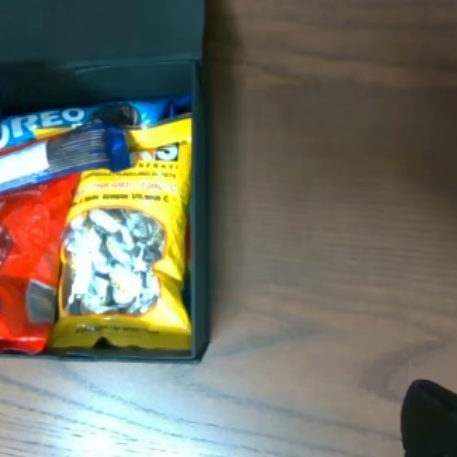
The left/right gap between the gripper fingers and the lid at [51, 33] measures 8.1 cm to the left.
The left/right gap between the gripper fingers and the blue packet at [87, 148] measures 5.4 cm to the left.
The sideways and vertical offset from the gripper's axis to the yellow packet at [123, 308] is 3.4 cm to the left and 8.8 cm down.
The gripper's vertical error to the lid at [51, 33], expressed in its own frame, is 7.8 cm up.
